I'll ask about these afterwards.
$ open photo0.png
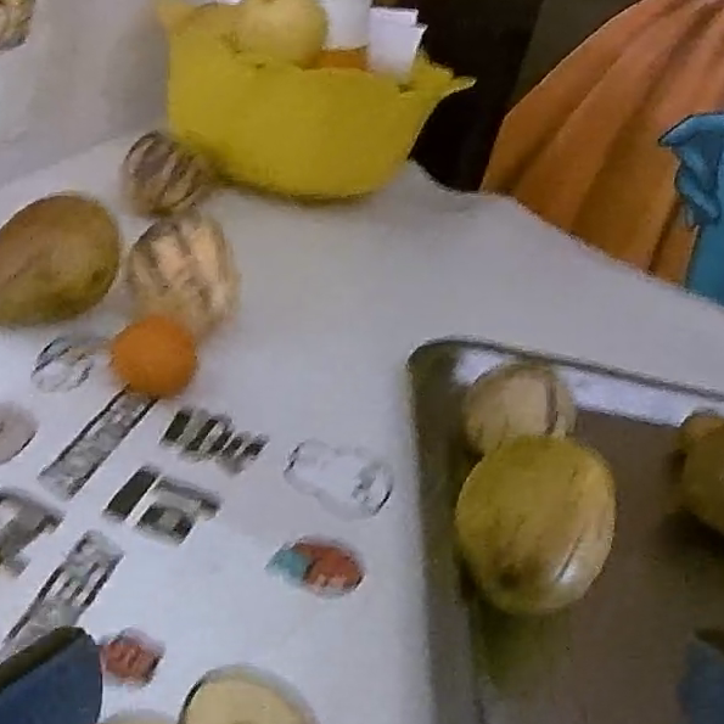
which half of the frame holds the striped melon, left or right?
left
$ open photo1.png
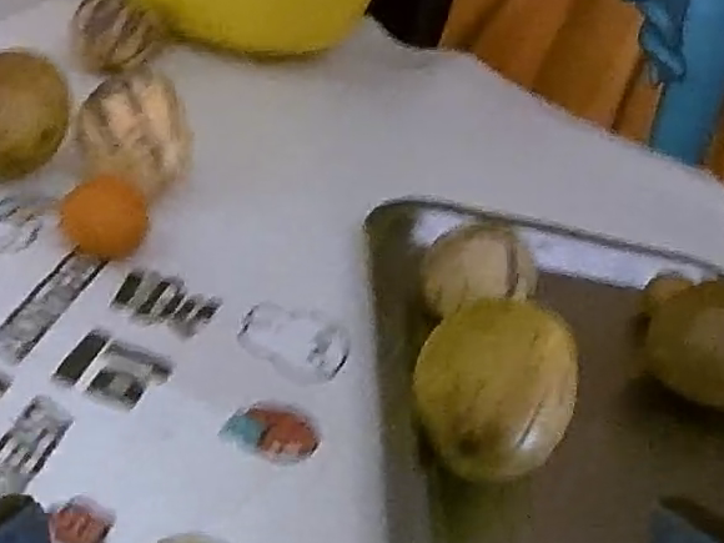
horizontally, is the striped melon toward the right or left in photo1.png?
left
